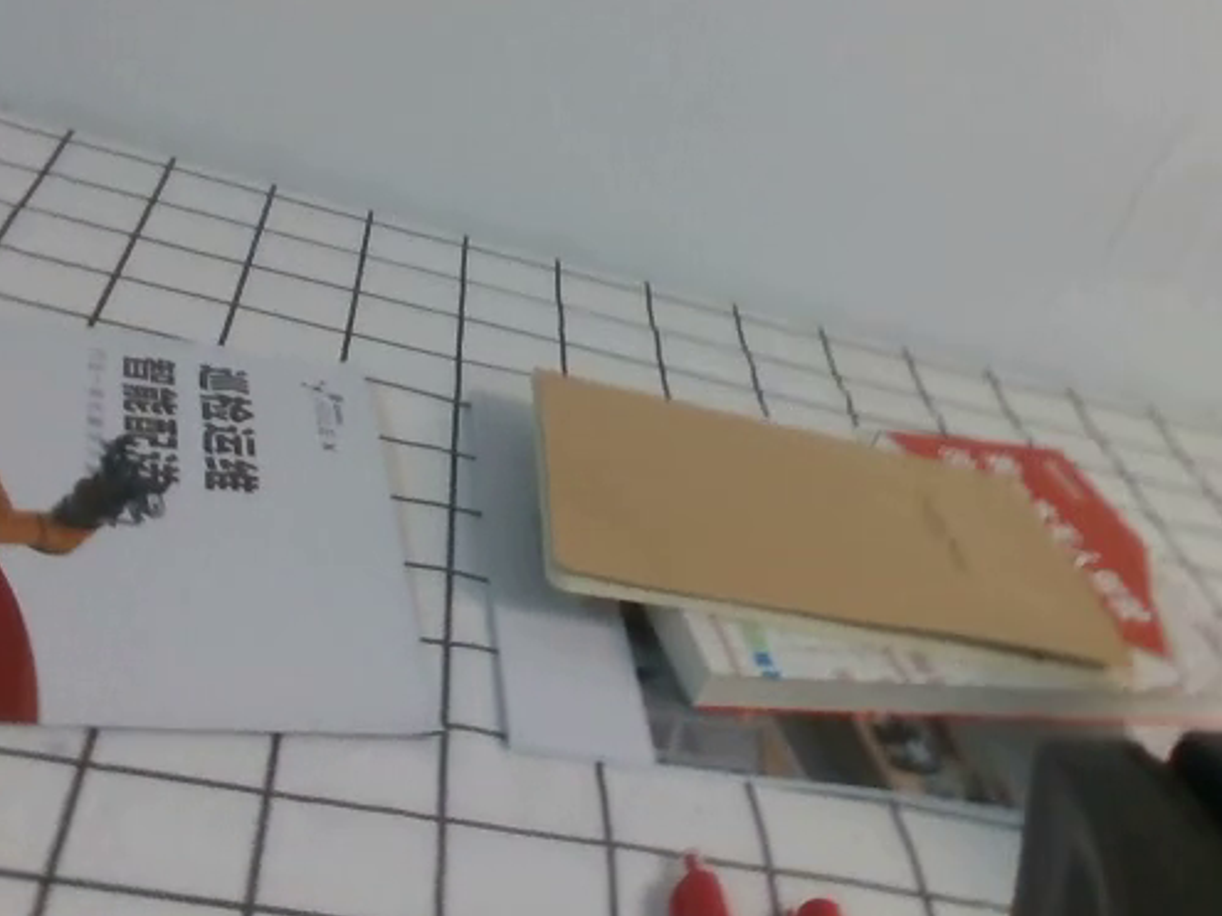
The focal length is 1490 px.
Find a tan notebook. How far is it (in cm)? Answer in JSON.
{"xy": [680, 507], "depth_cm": 54.0}
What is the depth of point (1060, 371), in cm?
82.7
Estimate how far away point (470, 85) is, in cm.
71.8
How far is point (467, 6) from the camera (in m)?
0.70
